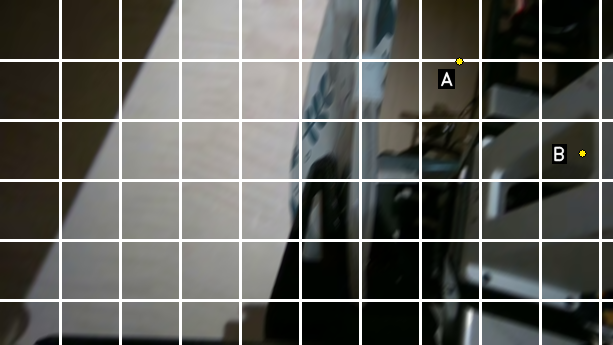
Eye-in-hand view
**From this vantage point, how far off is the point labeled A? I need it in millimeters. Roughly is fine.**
1265 mm.

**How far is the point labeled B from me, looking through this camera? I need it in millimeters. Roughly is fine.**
293 mm.

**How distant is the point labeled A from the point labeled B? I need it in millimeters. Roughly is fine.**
1125 mm.

